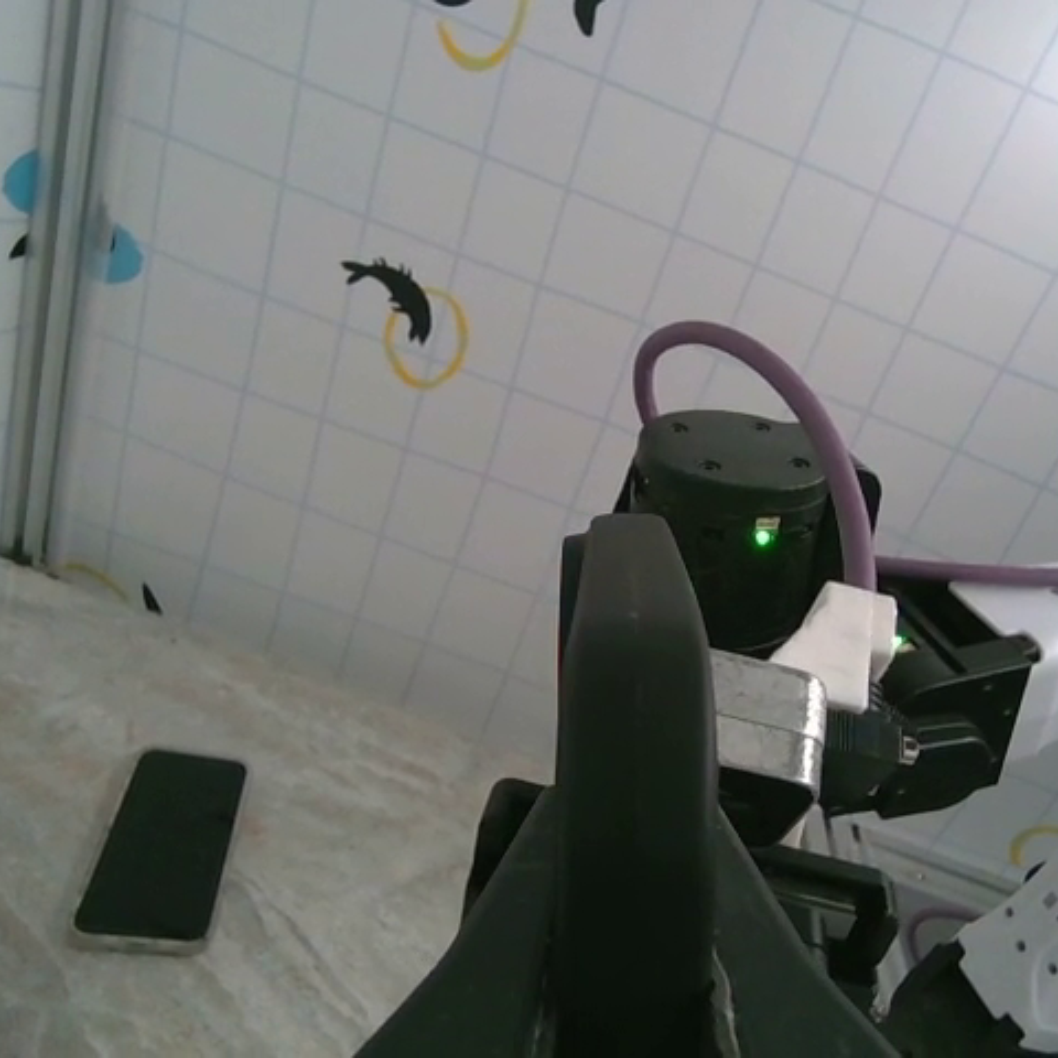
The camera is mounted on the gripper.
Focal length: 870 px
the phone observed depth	50.4 cm
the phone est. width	7.0 cm
